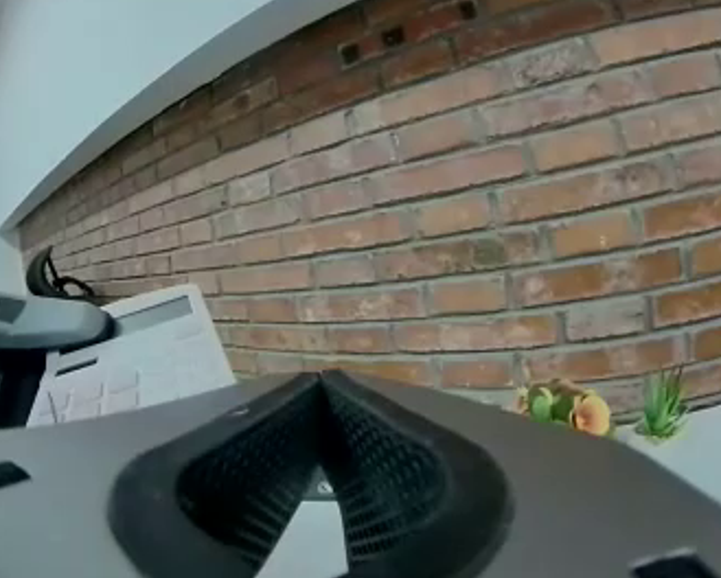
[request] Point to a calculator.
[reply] x=147, y=351
